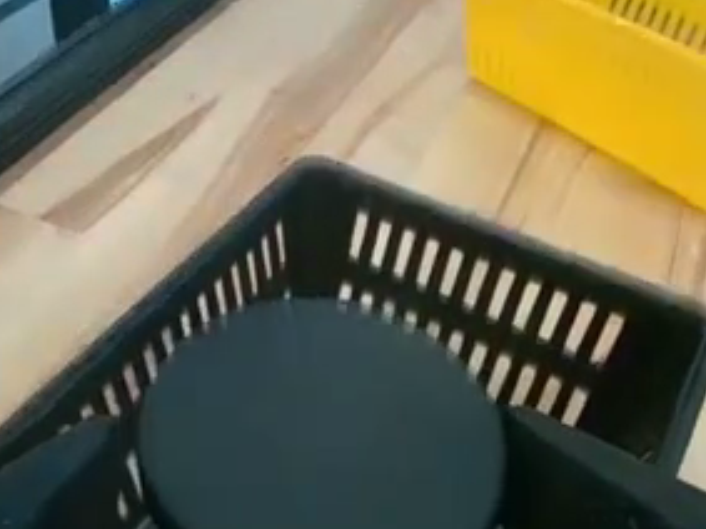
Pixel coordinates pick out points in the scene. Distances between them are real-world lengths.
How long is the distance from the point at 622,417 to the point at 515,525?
4.34 inches

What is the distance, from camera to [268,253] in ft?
0.712

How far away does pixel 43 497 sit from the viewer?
0.073 m

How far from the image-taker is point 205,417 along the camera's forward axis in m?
0.097

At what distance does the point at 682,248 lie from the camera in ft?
0.982

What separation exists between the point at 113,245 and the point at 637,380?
169 mm

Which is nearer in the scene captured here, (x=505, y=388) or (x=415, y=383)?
(x=415, y=383)

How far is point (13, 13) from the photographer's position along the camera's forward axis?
226.1 cm

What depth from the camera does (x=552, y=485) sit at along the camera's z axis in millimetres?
93

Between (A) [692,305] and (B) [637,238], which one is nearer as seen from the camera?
(A) [692,305]

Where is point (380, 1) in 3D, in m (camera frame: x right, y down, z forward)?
(0.012, -0.137, 0.435)

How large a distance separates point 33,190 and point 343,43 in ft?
0.568

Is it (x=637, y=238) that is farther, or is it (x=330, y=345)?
(x=637, y=238)

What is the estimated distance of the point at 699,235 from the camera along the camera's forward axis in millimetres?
306

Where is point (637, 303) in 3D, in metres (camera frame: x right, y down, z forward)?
(0.065, 0.009, 0.198)

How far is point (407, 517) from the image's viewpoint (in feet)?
0.298

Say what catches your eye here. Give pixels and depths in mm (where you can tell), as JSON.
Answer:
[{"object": "black bin", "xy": [537, 280]}, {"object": "black cap", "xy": [313, 457], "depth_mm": 95}]

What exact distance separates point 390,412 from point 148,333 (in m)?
0.093
